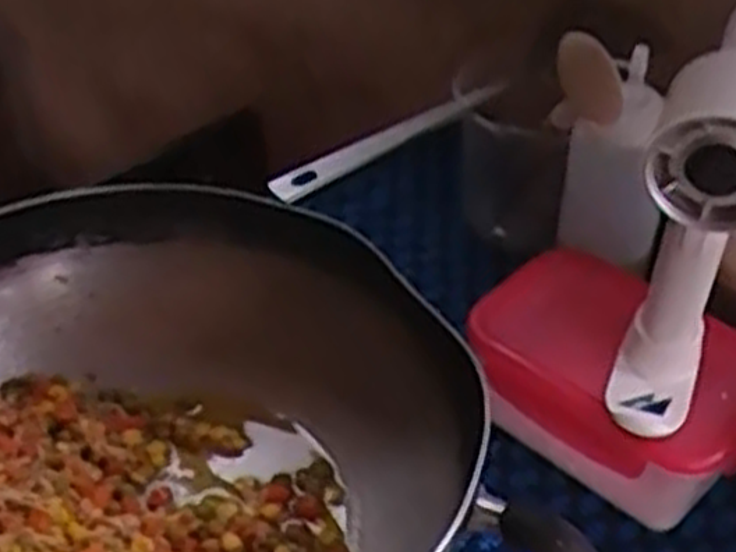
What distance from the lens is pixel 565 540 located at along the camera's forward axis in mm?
402

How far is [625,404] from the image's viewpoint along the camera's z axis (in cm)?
52.2

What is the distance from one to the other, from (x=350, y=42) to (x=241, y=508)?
63.1 centimetres

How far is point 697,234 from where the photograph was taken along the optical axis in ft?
1.548

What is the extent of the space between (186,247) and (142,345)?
0.061 m

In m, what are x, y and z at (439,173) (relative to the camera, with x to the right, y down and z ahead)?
(0.050, -0.071, 0.751)

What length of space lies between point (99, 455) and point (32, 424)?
0.121 feet

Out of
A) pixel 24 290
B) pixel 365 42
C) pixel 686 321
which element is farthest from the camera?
pixel 365 42

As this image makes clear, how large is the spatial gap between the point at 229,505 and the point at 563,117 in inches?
11.51

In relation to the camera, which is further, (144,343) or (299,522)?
(144,343)

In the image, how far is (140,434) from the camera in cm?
57.0

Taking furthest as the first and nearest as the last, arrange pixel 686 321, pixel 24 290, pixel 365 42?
pixel 365 42, pixel 24 290, pixel 686 321

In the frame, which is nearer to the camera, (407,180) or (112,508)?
(112,508)

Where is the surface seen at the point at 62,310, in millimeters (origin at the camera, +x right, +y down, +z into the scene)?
(-172, 19, 601)

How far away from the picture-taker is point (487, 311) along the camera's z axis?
57.7cm

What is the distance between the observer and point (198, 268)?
24.23 inches

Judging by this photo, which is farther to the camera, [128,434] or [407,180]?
[407,180]

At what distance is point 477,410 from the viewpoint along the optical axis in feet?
1.581

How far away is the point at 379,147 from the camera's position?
63.6 cm

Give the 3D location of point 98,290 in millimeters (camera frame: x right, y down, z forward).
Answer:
(-154, 8, 608)

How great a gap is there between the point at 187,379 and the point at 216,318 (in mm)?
39

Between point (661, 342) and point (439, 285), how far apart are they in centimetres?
20.9

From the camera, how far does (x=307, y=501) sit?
0.550 m
